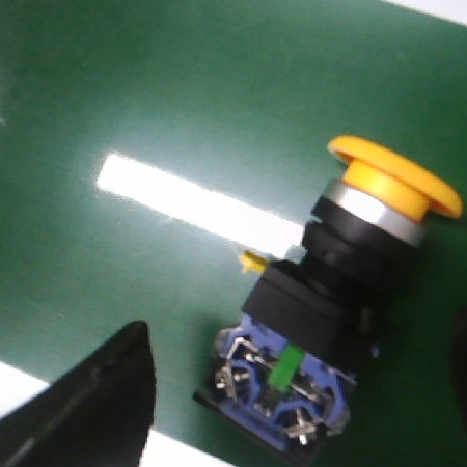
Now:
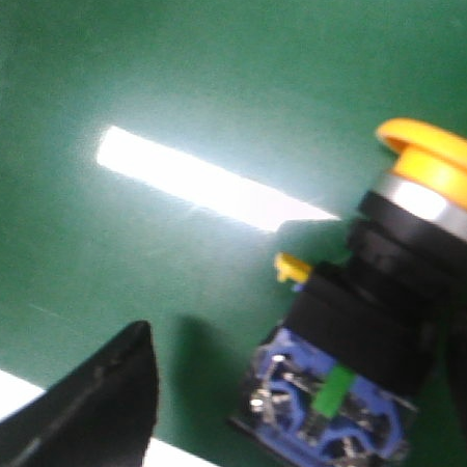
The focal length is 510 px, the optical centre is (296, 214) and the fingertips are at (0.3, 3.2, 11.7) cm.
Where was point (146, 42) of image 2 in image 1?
[135, 71]
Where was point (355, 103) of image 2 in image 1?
[315, 123]
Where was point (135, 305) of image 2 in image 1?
[119, 300]
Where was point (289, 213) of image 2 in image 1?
[255, 219]
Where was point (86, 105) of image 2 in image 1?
[82, 125]
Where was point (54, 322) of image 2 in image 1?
[47, 316]
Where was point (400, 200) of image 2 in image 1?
[346, 205]
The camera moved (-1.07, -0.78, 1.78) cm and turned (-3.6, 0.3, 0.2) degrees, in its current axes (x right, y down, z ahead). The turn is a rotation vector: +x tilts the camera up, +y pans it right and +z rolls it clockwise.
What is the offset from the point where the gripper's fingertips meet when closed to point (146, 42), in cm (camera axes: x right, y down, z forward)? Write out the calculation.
In image 1: (135, 71)
Lens distortion: small
Corrected for the turn = (135, 71) rotated by (3.6, -0.3, -0.2) degrees = (128, 36)
Shift in x = 128 − 146 = -18 px
Pixels from centre = 128 − 296 = -168 px
Depth = (focal length × move right − pixels from centre × move ahead) ÷ shift = (510 × (-1.07) − (-168) × 1.78) ÷ (-18) = (-545.7 − (-299.04)) ÷ (-18) = -246.66 ÷ (-18) = 13.7 cm
Right of the camera = (x − centre x) × depth ÷ focal length = (146 − 296) × 13.7 ÷ 510 = -4.0 cm
Down from the camera = (y − centre y) × depth ÷ focal length = (42 − 214) × 13.7 ÷ 510 = -4.6 cm
Offset = (right, down, depth) − fingertips = (-4.0, -4.6, 13.7) − (0.3, 3.2, 11.7) = (-4.3, -7.8, 2.0) cm
Would closing now pinch that exact spot? no
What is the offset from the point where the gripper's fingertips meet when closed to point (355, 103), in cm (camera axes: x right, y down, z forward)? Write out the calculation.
In image 1: (315, 123)
Lens distortion: small
Corrected for the turn = (315, 123) rotated by (3.6, -0.3, -0.2) degrees = (312, 89)
Shift in x = 312 − 355 = -43 px
Pixels from centre = 312 − 296 = 16 px
Depth = (focal length × move right − pixels from centre × move ahead) ÷ shift = (510 × (-1.07) − 16 × 1.78) ÷ (-43) = (-545.7 − 28.48) ÷ (-43) = -574.18 ÷ (-43) = 13.4 cm
Right of the camera = (x − centre x) × depth ÷ focal length = (355 − 296) × 13.4 ÷ 510 = 1.6 cm
Down from the camera = (y − centre y) × depth ÷ focal length = (103 − 214) × 13.4 ÷ 510 = -2.9 cm
Offset = (right, down, depth) − fingertips = (1.6, -2.9, 13.4) − (0.3, 3.2, 11.7) = (1.3, -6.1, 1.7) cm
Would closing now pinch that exact spot? no
